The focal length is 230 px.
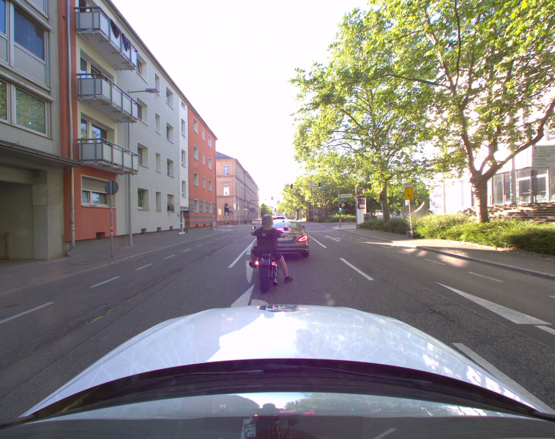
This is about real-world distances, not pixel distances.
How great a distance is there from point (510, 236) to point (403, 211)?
30.3ft

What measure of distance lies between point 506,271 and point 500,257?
81.5 inches

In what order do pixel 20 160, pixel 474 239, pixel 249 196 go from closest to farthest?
1. pixel 20 160
2. pixel 474 239
3. pixel 249 196

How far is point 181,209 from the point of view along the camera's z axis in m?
20.5

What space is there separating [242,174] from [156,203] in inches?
1690

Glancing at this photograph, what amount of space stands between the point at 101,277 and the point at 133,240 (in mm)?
7936

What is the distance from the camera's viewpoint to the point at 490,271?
6624 mm

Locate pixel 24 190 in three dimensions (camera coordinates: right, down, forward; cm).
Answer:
(-977, -110, 895)

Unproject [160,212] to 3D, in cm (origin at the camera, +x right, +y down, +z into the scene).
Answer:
(-843, -52, 1675)

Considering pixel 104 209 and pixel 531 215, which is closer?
pixel 104 209

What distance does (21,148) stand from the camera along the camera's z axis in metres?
6.93

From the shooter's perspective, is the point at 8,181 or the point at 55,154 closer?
the point at 8,181

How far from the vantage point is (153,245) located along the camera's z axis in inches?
532

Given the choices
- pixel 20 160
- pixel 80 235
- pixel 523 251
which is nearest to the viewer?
pixel 20 160

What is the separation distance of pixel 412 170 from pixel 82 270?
2265cm

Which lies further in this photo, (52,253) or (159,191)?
(159,191)

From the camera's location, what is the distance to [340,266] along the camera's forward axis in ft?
23.7

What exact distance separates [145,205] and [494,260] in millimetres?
17527

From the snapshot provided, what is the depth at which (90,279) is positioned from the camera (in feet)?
21.1

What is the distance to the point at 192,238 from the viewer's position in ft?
58.0

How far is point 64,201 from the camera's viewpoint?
9414 mm

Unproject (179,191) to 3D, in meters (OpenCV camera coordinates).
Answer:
(-8.43, -2.35, 19.97)

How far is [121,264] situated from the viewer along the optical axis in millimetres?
8471
